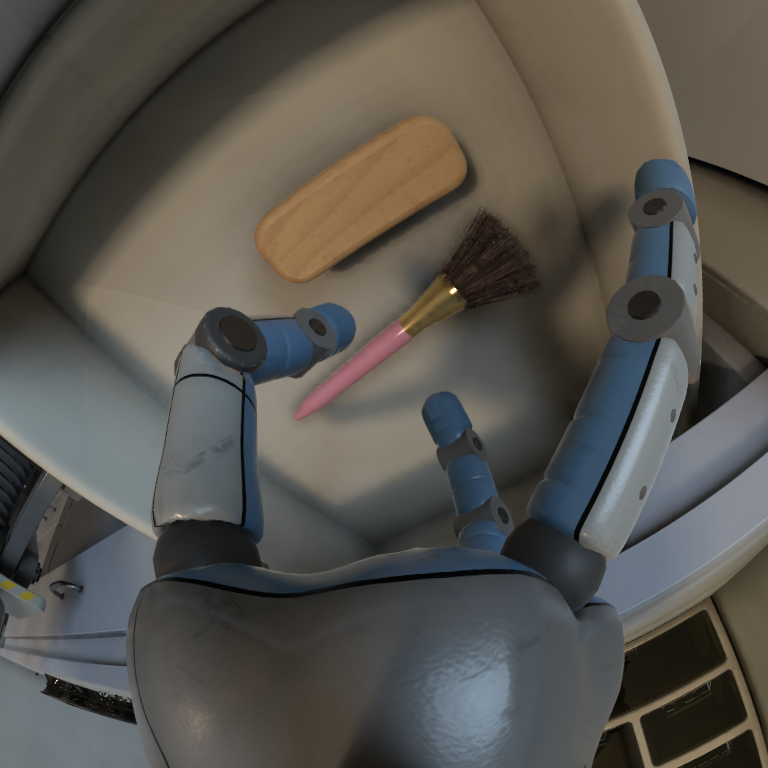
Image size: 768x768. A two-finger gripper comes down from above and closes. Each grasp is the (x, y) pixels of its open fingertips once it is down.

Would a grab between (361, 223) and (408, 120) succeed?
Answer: No

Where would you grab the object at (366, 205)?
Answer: [[318, 141], [389, 237]]

